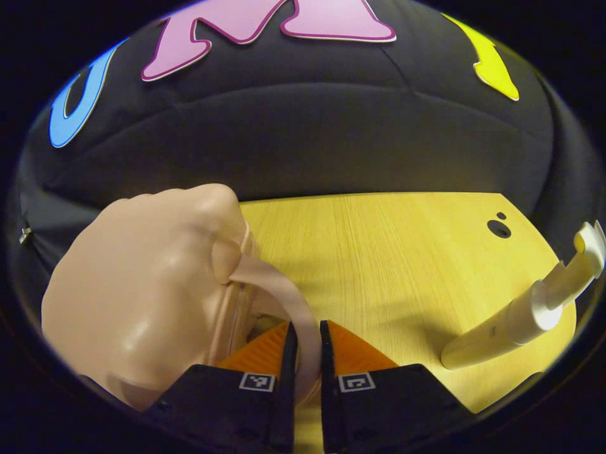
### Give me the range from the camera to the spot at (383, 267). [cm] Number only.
26.3

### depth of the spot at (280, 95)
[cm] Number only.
22.7

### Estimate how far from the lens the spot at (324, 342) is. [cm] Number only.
10.4

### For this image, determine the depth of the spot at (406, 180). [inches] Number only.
13.5

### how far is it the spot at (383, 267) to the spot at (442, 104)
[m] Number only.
0.312

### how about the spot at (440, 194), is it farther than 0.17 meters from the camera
yes

